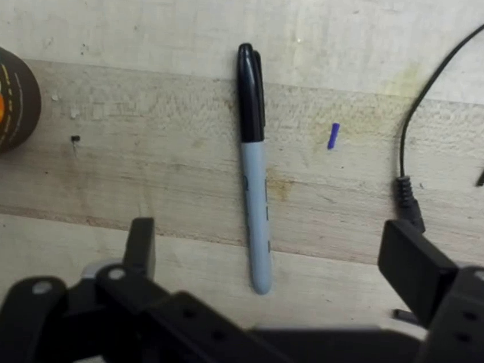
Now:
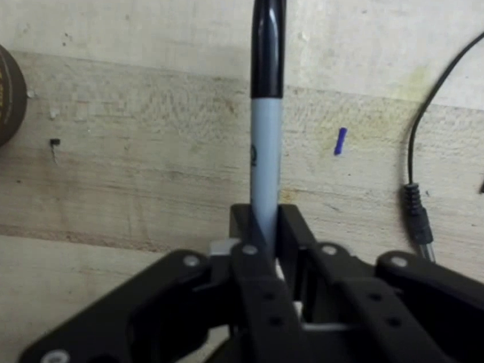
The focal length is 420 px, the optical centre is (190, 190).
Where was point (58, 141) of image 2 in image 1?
[78, 138]
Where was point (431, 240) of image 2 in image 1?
[423, 231]
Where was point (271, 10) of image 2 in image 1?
moved
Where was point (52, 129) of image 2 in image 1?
[74, 127]
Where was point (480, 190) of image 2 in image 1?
[477, 183]
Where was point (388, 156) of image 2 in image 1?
[381, 149]
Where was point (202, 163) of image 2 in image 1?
[203, 156]
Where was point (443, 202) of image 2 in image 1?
[437, 195]
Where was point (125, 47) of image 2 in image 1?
[134, 54]
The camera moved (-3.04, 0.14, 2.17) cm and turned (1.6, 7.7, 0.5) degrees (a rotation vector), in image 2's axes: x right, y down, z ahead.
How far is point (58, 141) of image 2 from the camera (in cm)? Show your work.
In image 1: (78, 138)
Lens distortion: small
Corrected for the turn = (78, 138) rotated by (-1.6, -7.7, -0.5) degrees = (15, 149)
Disparity in x = 15 - 58 = -43 px
Pixels from centre = 15 - 190 = -175 px
Depth = (focal length * move right - pixels from centre * move ahead) / disparity = (420 * (-3.04) - (-175) * 2.17) / (-43) = (-1276.8 - (-379.75)) / (-43) = -897.05 / (-43) = 20.9 cm
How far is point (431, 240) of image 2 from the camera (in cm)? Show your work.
In image 1: (423, 231)
Lens distortion: small
Corrected for the turn = (423, 231) rotated by (-1.6, -7.7, -0.5) degrees = (355, 238)
Disparity in x = 355 - 431 = -76 px
Pixels from centre = 355 - 190 = 165 px
Depth = (focal length * move right - pixels from centre * move ahead) / disparity = (420 * (-3.04) - 165 * 2.17) / (-76) = (-1276.8 - 358.05) / (-76) = -1634.85 / (-76) = 21.5 cm
